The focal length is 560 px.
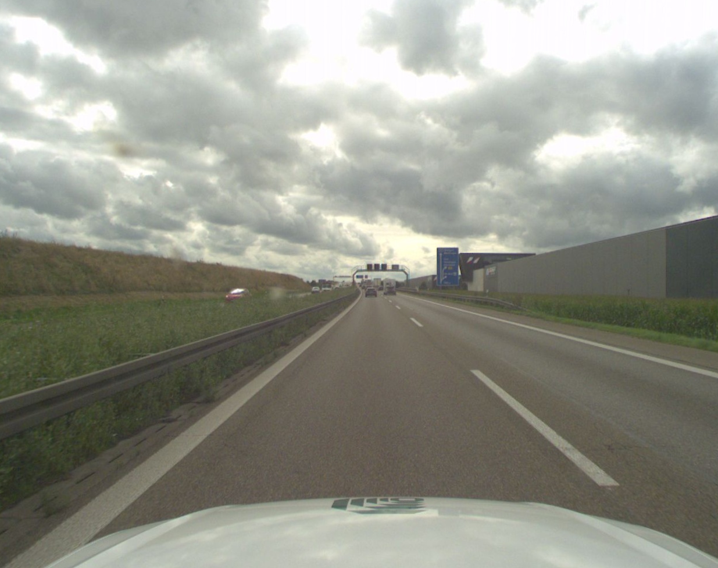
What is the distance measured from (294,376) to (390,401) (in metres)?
2.83

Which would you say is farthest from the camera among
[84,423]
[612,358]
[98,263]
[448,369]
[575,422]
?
[98,263]

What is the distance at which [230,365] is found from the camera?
10.2 meters

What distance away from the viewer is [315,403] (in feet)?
24.8

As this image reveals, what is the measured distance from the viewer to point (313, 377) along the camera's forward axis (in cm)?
984

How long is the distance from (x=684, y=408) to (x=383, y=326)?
1546cm

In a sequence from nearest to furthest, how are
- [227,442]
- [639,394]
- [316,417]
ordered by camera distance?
1. [227,442]
2. [316,417]
3. [639,394]

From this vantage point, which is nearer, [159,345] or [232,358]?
[159,345]

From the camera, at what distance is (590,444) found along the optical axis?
17.6 ft

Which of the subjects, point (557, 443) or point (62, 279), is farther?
point (62, 279)

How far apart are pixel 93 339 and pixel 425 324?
1756 centimetres

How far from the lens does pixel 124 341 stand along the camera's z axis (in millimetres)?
7191

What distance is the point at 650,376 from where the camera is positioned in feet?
30.3

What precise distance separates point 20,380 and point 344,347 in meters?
10.3

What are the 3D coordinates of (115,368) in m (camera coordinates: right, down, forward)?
(-2.51, 0.86, 5.88)

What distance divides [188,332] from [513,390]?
4.99 metres

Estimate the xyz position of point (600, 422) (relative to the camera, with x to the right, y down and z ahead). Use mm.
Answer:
(2679, 1507, 6185)

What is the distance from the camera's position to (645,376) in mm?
9274

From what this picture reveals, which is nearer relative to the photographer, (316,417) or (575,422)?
(575,422)

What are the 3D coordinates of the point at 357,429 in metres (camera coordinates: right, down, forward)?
(-0.01, 1.55, 6.12)

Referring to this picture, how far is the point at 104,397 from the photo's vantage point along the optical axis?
577cm

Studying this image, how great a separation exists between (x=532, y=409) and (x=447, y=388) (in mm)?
1736

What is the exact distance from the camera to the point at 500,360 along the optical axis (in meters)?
11.5
